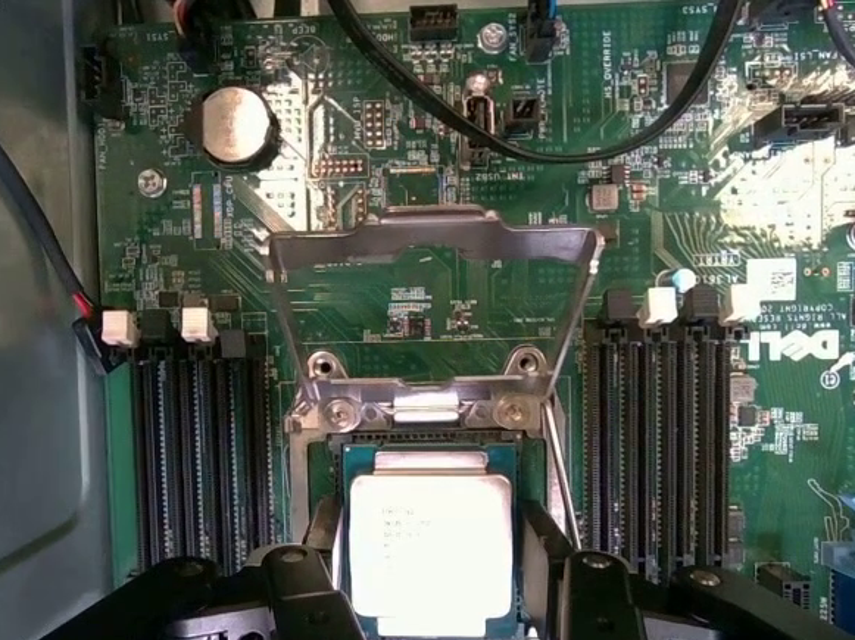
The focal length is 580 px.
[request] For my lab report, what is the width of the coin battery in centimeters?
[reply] 2.1 centimeters
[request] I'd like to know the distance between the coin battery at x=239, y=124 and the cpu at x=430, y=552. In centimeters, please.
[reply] 12.2 centimeters
